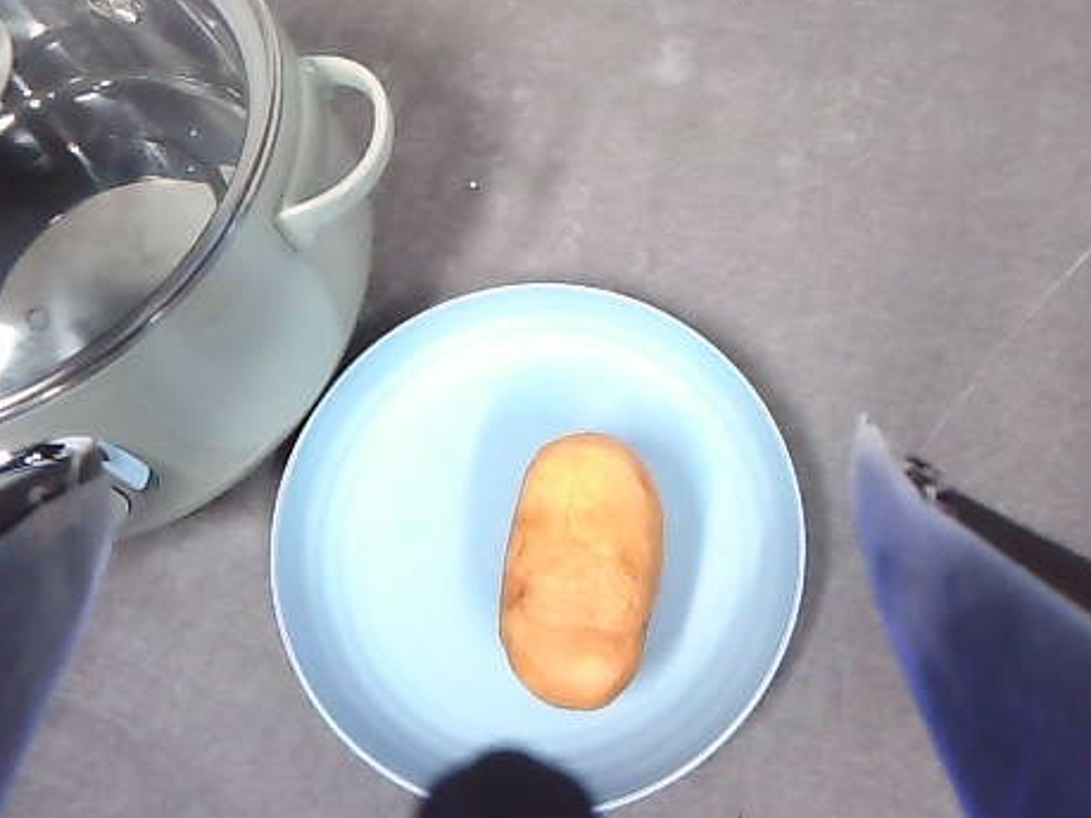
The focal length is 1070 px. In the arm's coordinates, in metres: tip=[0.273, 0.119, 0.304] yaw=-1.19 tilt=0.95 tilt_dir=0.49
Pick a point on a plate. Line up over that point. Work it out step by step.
Plate: pixel (495, 367)
Going straight down, the gripper lands at: (601, 793)
Gap right in the picture ≈ -0.036 m
Gap up in the picture ≈ 0.161 m
Picture right, in the arm's axes = (cos(yaw), sin(yaw)) = (cos(-1.19), sin(-1.19)) = (0.372, -0.928)
Picture up, in the arm's axes = (-sin(yaw), cos(yaw)) = (0.928, 0.372)
Move = gap right × picture right + gap up × picture up = -0.036 × (0.372, -0.928) + 0.161 × (0.928, 0.372) = (0.136, 0.093) m
Goal = tip + move = (0.273, 0.119) + (0.136, 0.093) = (0.409, 0.212) m
Length of the move = √(0.136² + 0.093²) = 0.165 m
Lined up before the move (within 0.02 m)? 0.165 ≥ 0.02, so no
